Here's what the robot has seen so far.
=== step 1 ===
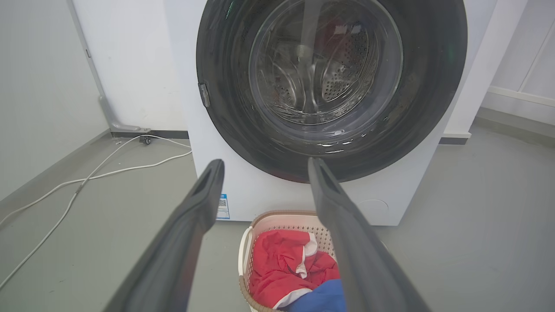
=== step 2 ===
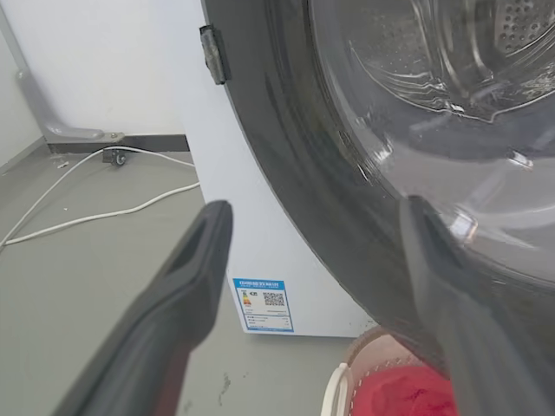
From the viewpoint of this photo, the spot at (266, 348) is 65 centimeters away.
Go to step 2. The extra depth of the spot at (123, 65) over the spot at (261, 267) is 53 centimeters.
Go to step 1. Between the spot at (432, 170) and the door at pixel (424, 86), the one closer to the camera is the door at pixel (424, 86).
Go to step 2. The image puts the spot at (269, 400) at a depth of 59 centimeters.
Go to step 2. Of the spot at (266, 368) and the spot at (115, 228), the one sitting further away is the spot at (115, 228).
